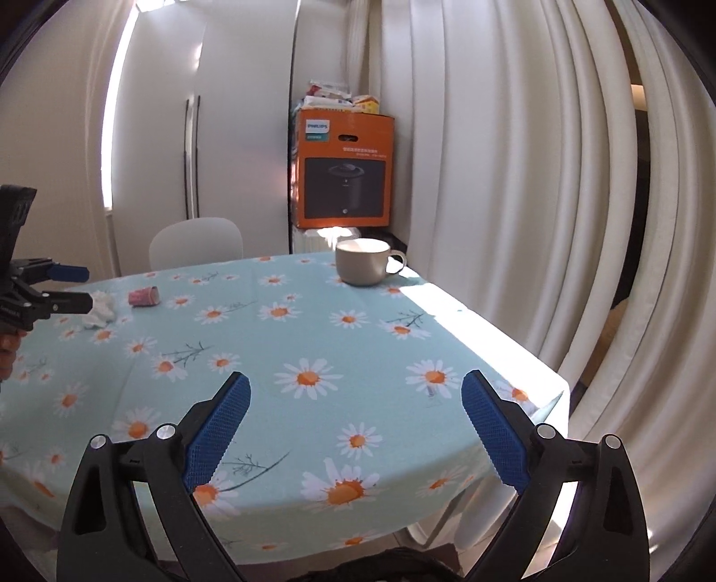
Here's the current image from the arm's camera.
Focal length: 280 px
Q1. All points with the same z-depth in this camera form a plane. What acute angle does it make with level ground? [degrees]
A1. 67 degrees

